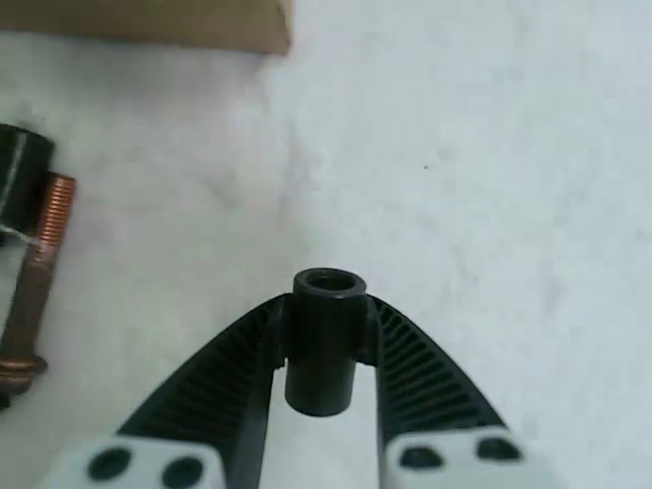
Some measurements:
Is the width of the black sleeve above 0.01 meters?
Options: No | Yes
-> Yes
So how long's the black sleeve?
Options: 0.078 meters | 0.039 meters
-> 0.039 meters
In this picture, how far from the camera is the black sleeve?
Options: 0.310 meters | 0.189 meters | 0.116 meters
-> 0.116 meters
